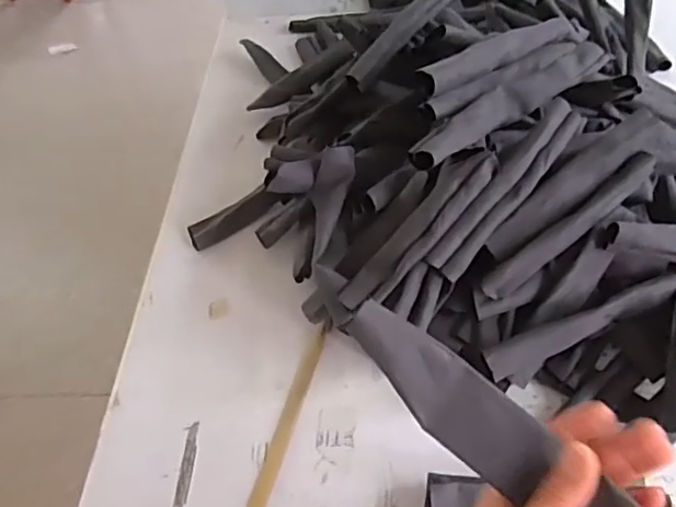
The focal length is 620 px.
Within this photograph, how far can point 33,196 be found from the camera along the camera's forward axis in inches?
79.29

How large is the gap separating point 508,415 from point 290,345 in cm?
33.1

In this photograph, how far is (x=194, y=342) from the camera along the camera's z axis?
0.666 meters

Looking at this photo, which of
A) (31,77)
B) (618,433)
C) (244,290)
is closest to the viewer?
(618,433)

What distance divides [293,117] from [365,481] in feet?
1.416

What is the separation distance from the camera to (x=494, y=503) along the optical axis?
0.346m

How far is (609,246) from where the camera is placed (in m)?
0.533

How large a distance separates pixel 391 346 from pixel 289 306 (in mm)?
330

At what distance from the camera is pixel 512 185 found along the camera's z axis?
21.10 inches

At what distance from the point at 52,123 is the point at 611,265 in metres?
2.154

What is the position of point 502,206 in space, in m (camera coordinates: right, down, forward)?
(0.145, -0.042, 0.539)

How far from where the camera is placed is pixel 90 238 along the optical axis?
73.98 inches

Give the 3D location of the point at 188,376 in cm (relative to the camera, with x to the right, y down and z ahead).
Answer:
(-14.8, 12.2, 64.4)

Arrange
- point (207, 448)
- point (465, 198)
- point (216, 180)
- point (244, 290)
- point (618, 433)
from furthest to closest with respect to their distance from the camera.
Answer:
point (216, 180) > point (244, 290) > point (207, 448) > point (465, 198) > point (618, 433)

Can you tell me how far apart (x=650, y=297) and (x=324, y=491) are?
0.333 metres

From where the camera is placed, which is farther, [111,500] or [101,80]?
[101,80]

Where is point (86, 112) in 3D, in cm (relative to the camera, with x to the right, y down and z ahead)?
(-91.2, -51.7, 230.2)

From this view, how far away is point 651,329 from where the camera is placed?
54.4 centimetres

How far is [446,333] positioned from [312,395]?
0.465 ft

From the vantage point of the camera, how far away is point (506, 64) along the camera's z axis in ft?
1.912

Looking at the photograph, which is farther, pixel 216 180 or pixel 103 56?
pixel 103 56

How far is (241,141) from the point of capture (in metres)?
0.852

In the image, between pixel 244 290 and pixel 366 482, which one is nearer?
pixel 366 482
